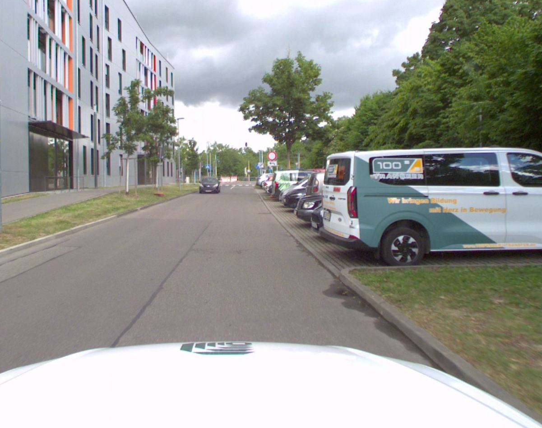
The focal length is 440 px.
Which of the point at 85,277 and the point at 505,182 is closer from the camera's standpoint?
the point at 85,277

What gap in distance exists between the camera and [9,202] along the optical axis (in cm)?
1585

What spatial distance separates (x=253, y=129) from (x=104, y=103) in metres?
18.3

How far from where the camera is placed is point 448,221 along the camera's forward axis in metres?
7.67

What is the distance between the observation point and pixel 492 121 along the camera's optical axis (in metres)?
18.0

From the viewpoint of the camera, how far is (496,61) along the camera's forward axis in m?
19.1

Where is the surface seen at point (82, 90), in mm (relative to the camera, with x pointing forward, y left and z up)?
(31158, 14431, 9308)

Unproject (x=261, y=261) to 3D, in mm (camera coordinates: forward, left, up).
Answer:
(8132, 234, -838)

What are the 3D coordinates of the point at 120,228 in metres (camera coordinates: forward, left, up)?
(12.17, 4.35, -0.42)

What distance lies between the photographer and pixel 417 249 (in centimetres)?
761

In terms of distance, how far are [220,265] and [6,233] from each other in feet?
17.3

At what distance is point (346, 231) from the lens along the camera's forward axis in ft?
25.1

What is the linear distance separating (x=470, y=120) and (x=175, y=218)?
1181 centimetres

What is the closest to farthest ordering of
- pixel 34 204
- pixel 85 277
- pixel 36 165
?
pixel 85 277 → pixel 34 204 → pixel 36 165

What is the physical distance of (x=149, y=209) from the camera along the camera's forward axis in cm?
1884

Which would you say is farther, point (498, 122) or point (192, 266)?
point (498, 122)

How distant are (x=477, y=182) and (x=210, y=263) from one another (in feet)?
15.3

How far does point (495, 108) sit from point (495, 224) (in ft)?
39.4

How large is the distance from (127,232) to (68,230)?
5.01ft

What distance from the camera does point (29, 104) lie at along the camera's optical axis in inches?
789

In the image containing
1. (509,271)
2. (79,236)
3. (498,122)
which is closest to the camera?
(509,271)

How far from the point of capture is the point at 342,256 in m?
8.62

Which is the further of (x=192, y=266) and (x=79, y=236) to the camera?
(x=79, y=236)
